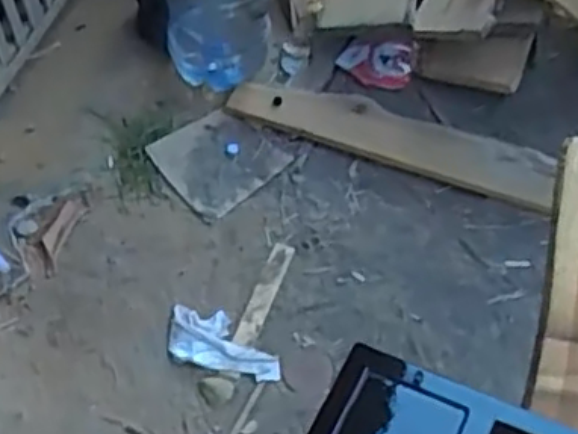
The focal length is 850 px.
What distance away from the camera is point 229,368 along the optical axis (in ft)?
5.05

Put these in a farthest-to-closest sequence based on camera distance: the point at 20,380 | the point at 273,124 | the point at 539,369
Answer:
the point at 273,124 → the point at 20,380 → the point at 539,369

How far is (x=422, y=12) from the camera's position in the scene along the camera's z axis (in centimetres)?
186.8

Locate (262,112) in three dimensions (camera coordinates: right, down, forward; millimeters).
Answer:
(-58, -224, 1842)

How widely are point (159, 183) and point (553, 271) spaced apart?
108.2 cm

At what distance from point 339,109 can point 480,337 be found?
0.59 metres

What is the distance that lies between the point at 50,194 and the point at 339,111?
0.64 meters

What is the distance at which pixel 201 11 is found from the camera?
1.83 meters

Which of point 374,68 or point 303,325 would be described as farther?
point 374,68

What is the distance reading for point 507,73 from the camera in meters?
1.87

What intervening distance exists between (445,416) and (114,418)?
3.056 ft

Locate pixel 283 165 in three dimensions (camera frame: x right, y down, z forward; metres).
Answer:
(-0.012, -0.107, 1.792)

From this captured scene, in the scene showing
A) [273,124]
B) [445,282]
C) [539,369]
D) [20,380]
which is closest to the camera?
[539,369]

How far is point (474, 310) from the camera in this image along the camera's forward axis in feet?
5.28

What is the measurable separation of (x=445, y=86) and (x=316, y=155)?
0.34 m

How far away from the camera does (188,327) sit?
156.8cm

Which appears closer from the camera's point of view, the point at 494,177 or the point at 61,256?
the point at 61,256

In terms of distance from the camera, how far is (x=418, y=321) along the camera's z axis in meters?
1.60

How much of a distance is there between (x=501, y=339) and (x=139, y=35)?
1.03 metres

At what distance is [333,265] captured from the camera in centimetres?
168.0

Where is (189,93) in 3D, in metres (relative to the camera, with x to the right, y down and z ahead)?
(-0.223, -0.278, 1.907)

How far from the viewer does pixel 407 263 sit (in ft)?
5.50
